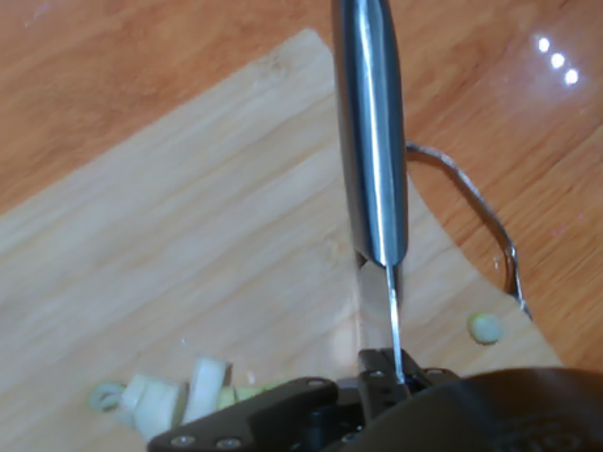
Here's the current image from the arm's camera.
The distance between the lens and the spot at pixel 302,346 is 27 cm.
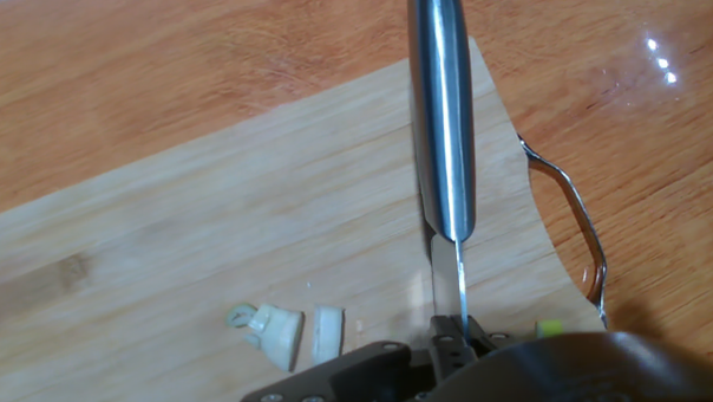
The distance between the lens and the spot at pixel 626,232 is 31 cm.
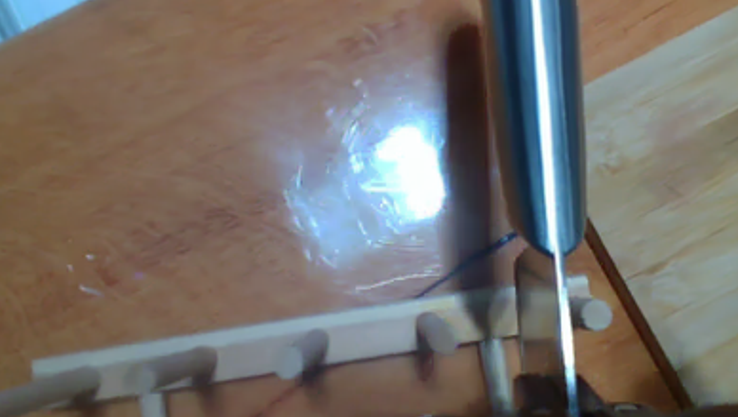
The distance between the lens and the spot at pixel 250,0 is 36 cm.
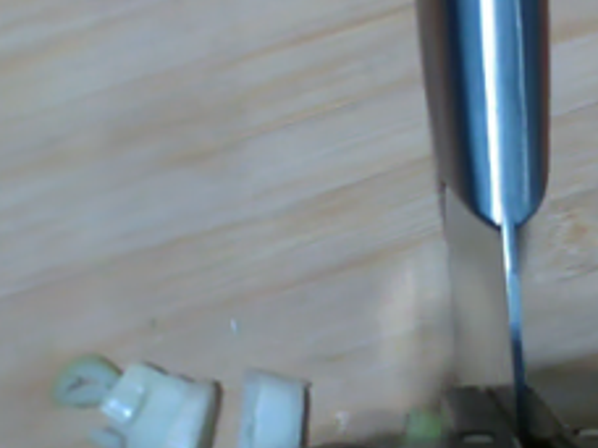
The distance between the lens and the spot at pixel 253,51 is 29 cm.
